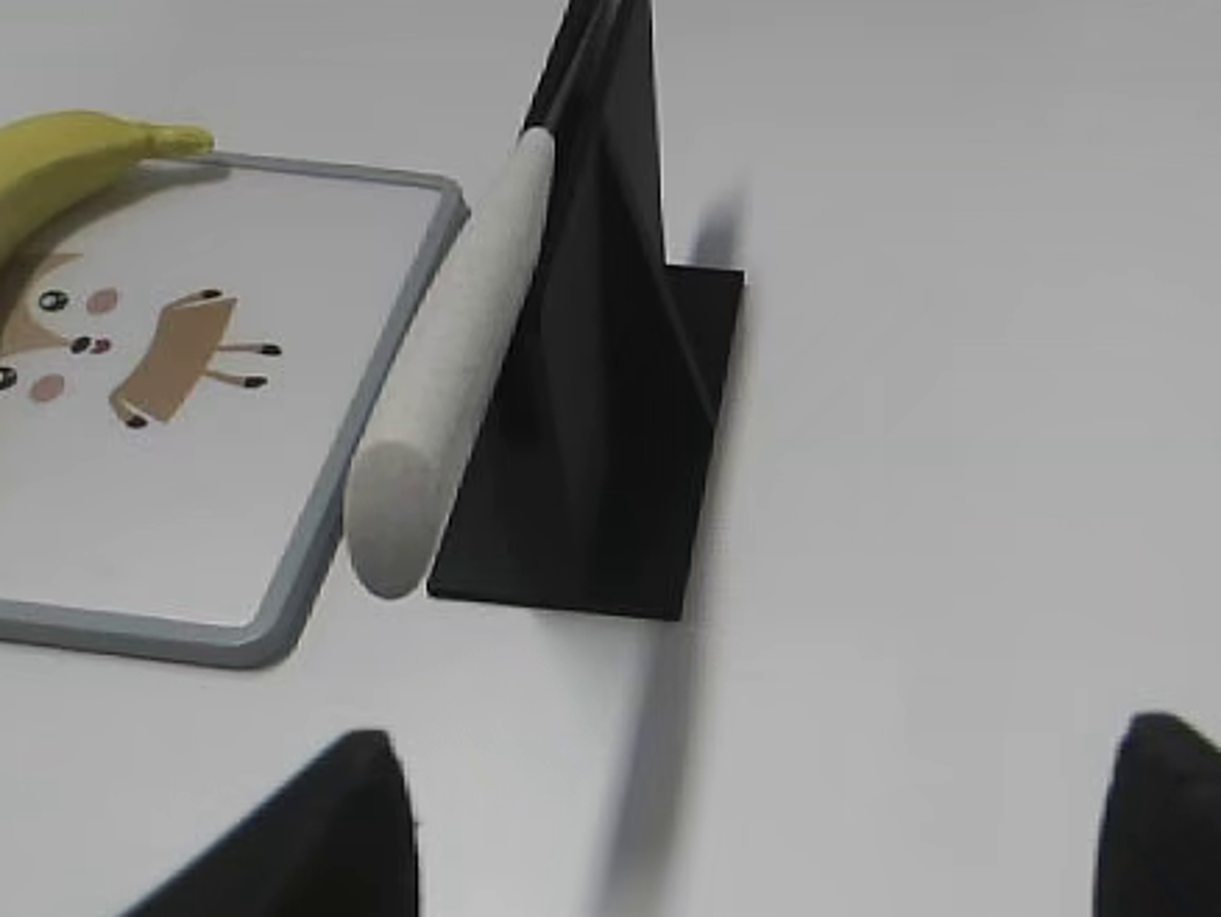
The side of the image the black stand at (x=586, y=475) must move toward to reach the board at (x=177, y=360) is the left.
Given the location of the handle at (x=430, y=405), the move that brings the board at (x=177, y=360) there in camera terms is 136mm to the right, 36mm down and 201mm back.
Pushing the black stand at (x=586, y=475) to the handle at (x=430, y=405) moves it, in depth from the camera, closer
